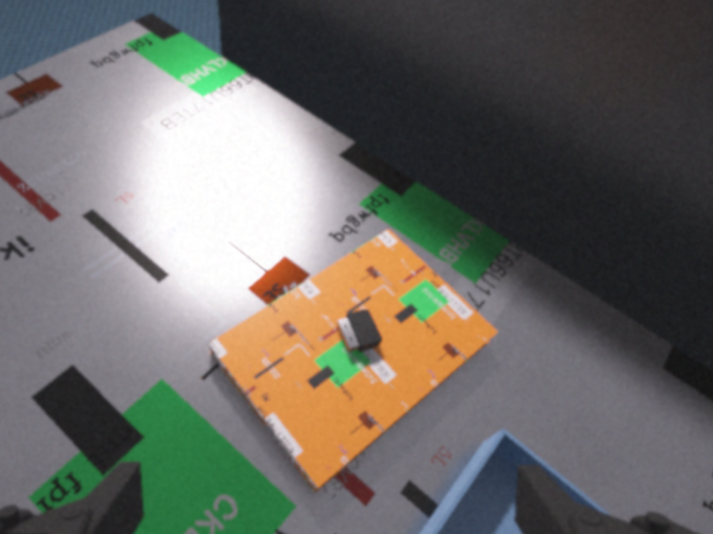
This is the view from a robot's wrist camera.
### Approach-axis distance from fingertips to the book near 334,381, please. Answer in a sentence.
To be level with the book near 334,381, the gripper must still advance 0.249 m.

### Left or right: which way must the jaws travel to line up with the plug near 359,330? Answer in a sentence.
To bring the tool in line with the plug near 359,330, nudge it right.

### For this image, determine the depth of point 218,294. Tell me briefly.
The range from the camera to point 218,294 is 0.452 m.

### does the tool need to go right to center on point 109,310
no

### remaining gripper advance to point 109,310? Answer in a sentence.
To be level with point 109,310, the gripper must still advance 0.291 m.

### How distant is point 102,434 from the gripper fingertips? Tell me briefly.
The distance separating point 102,434 from the fingertips is 0.295 m.

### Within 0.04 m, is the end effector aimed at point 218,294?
no

